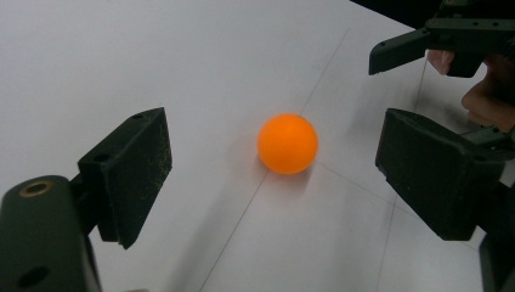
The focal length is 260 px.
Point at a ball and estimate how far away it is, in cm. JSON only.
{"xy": [288, 144], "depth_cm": 15.9}
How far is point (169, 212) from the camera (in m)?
0.159
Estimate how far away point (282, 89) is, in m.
0.233
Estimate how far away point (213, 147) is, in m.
0.188
